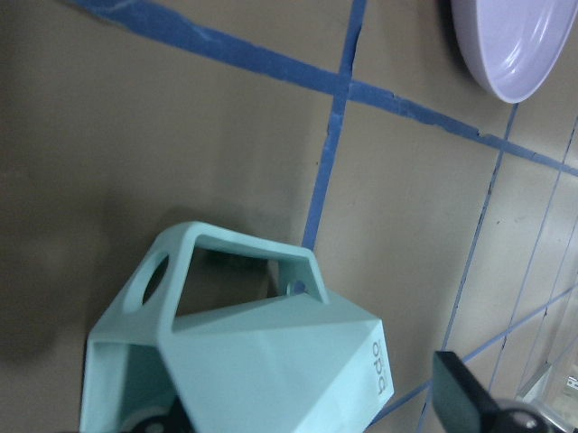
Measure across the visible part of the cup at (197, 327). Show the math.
Actual size ≈ 11.5 cm
Edges: (94, 327), (382, 327)
Apparent size = 382 - 94 = 288 px
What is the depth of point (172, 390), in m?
0.11
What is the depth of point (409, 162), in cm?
26.5
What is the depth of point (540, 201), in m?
0.53
